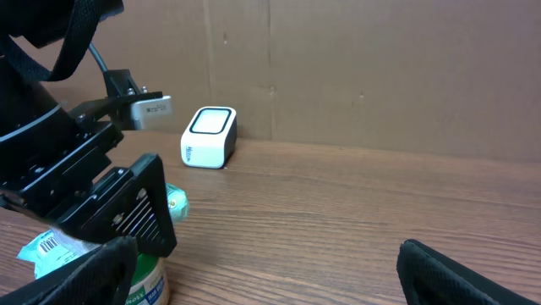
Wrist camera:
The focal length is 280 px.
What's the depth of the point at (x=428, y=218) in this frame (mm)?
388 mm
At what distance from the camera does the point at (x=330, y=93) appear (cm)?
57.5 cm
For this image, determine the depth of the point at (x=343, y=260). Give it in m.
0.323 m
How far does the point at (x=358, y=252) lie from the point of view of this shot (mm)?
334 mm
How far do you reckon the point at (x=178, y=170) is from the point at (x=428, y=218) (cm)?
43.1 cm
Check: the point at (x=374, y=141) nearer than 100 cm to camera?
yes
